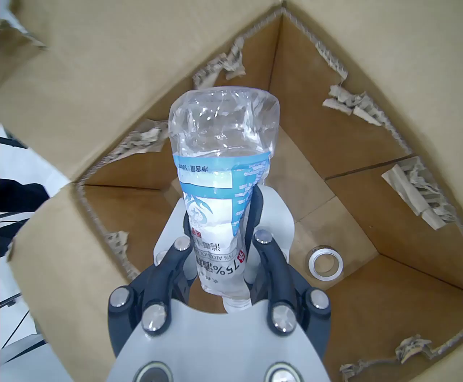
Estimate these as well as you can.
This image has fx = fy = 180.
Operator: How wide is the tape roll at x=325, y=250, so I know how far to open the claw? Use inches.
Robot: 2 inches
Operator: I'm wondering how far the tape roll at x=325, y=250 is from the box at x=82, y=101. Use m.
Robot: Roughly 0.34 meters in a straight line.
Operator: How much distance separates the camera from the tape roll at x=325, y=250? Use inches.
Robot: I'd say 10 inches.
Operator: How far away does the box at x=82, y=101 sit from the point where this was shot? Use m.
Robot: Approximately 0.13 meters.
